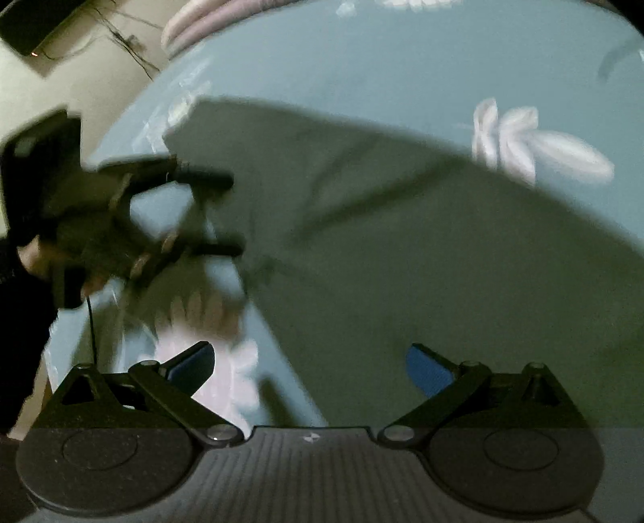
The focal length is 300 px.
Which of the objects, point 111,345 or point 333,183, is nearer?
point 333,183

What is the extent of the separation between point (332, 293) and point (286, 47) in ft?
1.416

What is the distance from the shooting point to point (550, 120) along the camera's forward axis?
0.153 metres

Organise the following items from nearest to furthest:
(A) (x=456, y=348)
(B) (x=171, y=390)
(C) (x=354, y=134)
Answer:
(B) (x=171, y=390), (A) (x=456, y=348), (C) (x=354, y=134)

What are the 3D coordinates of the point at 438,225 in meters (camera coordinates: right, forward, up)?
(0.074, 0.167, 0.030)

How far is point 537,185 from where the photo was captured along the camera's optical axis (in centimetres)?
14.4

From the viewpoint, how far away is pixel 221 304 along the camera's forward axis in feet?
0.735

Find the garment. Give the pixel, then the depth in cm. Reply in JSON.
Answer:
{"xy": [423, 262], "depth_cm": 16.4}

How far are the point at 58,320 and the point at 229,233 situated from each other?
0.457 meters

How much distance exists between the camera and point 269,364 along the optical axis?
18.6cm

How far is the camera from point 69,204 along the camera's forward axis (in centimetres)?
15.7

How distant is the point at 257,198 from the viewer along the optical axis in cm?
24.6

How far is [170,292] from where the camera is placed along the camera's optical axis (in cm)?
25.8

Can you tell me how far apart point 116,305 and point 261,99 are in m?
0.309

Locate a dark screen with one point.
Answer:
(36, 24)

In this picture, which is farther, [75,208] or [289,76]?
[289,76]

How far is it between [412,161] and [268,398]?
185 millimetres

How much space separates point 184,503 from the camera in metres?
0.034

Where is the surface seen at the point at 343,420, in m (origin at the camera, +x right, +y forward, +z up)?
(0.015, 0.148, -0.078)
